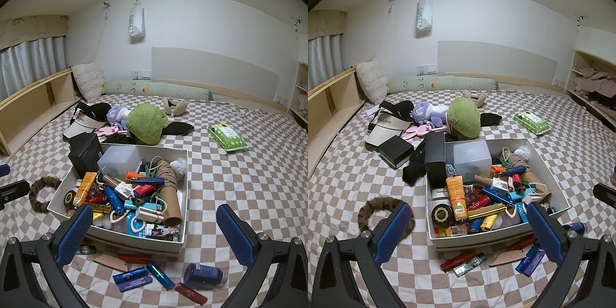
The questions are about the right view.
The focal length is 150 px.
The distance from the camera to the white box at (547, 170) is 345 mm.
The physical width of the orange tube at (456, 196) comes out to 31 mm.
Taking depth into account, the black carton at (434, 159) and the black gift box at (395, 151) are 252 mm apart.
